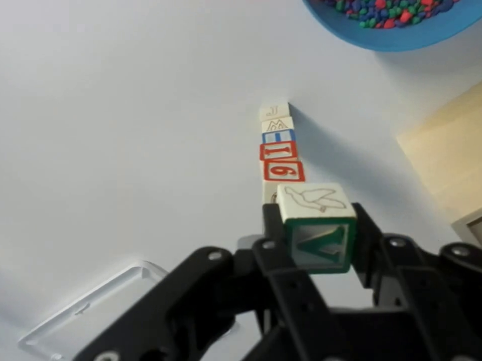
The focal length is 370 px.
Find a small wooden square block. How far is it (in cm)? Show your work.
Pixel: (316, 245)
Edges: (315, 183), (318, 273)
Apparent span = sqrt((318 - 315)^2 + (273 - 183)^2) = 90 px
Actual span: about 4.0 cm
Distance from the camera = focal length * actual span / apparent span = 370 * 4.0 / 90 = 16.4 cm
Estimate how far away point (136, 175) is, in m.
0.443
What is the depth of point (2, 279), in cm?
56.3
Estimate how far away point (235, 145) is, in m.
0.417
